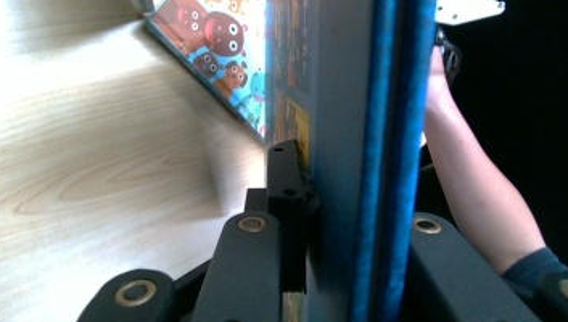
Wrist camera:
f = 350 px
Depth-wise, of the spot at pixel 71,319 and the spot at pixel 526,234, the nearer is the spot at pixel 71,319.
From the camera's viewpoint, the closer of the spot at pixel 205,99 and the spot at pixel 52,253 is the spot at pixel 52,253.
Ranking the spot at pixel 2,76 and the spot at pixel 163,13 by depth, the farther comes out as the spot at pixel 163,13.
Looking through the camera, the spot at pixel 36,214 is about 252 mm away.
